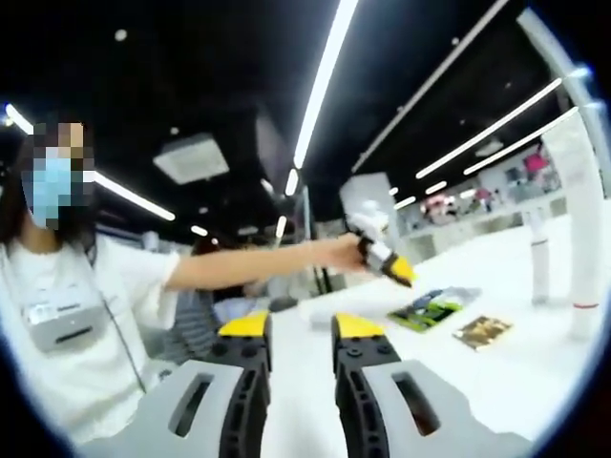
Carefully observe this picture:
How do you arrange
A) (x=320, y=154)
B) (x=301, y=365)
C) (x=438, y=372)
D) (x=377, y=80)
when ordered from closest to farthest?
1. (x=438, y=372)
2. (x=301, y=365)
3. (x=377, y=80)
4. (x=320, y=154)

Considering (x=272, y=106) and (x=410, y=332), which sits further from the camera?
(x=272, y=106)

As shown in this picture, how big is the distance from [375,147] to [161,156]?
3.687 metres

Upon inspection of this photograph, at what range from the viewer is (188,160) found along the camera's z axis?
2480 millimetres

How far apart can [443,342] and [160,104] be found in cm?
278.3

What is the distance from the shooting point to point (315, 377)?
0.645ft

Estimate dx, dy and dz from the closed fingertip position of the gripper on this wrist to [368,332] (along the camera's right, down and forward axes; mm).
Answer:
(20, -4, -42)

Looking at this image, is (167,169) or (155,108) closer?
(155,108)

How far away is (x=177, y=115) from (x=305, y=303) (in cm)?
255.9

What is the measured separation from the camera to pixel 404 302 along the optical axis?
366 mm

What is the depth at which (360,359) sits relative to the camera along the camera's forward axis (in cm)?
6.7

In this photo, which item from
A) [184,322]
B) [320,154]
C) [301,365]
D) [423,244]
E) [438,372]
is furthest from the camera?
[320,154]

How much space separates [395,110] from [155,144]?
3684mm

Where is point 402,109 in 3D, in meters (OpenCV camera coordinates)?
(1.521, -1.844, 2.482)

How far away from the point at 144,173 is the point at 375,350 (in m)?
3.867

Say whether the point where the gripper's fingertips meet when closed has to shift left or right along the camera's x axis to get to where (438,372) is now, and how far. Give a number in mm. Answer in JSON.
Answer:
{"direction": "right", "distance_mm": 122}

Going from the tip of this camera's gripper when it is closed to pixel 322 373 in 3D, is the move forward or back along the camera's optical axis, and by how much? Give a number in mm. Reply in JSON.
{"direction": "forward", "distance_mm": 74}

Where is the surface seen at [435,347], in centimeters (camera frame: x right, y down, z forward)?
(15.8, 14.4, 17.4)

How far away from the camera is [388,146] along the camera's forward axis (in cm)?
362.2

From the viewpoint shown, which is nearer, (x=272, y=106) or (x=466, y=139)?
(x=272, y=106)

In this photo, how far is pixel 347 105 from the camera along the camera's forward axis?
2.537m

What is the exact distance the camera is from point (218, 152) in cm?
251.0

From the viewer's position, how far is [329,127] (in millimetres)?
3003

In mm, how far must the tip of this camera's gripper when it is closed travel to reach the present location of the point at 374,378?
75

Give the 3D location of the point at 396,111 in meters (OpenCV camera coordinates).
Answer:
(1.496, -1.895, 2.640)

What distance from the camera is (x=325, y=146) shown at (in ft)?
11.538

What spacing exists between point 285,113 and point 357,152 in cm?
196.1
